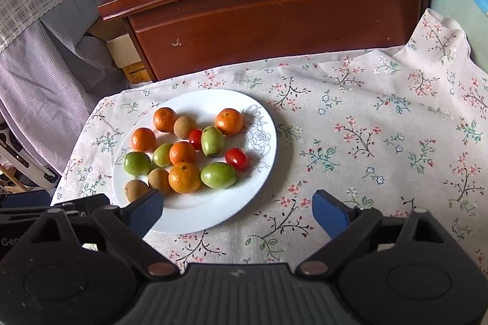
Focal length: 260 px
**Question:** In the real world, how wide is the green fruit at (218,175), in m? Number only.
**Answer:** 0.035

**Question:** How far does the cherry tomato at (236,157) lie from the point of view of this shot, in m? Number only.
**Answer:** 0.264

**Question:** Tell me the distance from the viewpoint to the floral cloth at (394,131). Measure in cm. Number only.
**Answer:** 26.3

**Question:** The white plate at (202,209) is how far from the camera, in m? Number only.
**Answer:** 0.250

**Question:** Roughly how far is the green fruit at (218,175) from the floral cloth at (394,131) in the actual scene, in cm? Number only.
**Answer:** 20.6

